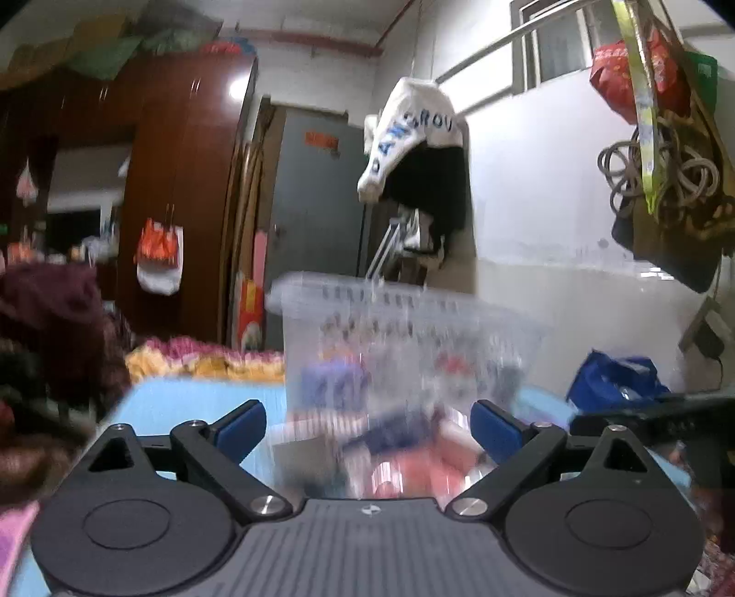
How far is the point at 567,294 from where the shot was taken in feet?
2.84

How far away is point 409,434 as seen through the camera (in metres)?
0.23

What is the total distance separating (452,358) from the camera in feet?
0.98

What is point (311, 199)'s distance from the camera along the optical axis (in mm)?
2535

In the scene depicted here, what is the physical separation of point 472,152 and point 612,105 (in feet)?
2.77

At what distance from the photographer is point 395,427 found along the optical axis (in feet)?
0.76

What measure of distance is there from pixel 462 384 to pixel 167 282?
7.194 ft

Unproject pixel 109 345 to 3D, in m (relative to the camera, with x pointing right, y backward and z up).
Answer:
(-0.678, -0.716, -0.050)

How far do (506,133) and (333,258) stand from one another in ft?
5.96

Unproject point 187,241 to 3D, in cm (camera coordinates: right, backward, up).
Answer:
(-120.2, -201.9, 57.0)

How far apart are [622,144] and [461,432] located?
65.3 cm

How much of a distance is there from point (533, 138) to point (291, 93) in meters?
2.37

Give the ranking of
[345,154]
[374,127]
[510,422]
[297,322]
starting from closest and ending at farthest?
[510,422] < [297,322] < [374,127] < [345,154]

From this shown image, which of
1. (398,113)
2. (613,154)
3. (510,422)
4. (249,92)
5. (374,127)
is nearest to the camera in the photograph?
(510,422)

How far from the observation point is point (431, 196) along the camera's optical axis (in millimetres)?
1288

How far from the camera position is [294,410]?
301mm

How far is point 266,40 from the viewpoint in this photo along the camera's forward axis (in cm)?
215.8

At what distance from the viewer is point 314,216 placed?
257.9 centimetres

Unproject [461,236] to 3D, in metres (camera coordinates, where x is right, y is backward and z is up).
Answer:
(0.405, -1.397, 0.387)

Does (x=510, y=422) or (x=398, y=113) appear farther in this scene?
(x=398, y=113)

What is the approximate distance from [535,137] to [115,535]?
4.282 ft

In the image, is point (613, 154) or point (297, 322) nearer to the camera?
point (297, 322)

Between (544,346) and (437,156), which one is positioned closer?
(544,346)
